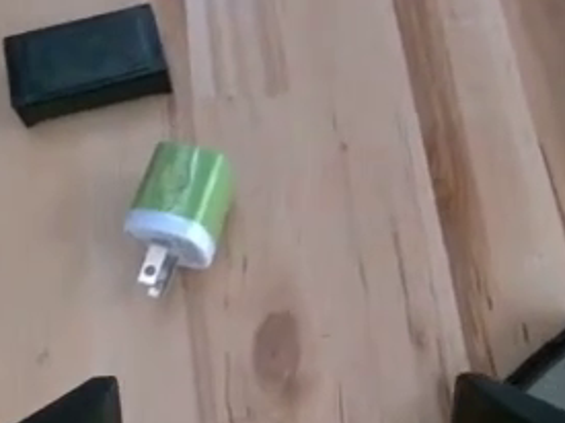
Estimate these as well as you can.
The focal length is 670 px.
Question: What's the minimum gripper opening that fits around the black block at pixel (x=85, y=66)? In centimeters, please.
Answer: ~3.6 centimeters

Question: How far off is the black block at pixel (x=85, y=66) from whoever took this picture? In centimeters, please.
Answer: ~26.1 centimeters

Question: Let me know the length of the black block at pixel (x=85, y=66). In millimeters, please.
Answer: ~60 millimeters

